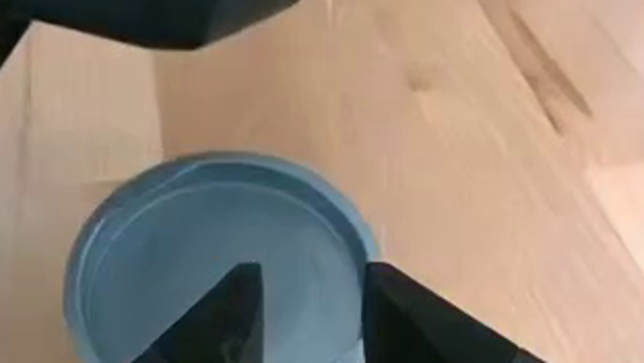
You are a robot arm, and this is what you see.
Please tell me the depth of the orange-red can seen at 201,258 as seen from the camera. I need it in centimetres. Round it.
13cm.

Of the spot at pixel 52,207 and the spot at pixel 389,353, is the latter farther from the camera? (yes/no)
No.

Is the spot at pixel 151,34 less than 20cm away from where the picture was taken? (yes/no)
Yes.

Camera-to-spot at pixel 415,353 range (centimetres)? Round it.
8cm.

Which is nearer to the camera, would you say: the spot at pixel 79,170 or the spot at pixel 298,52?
The spot at pixel 79,170.

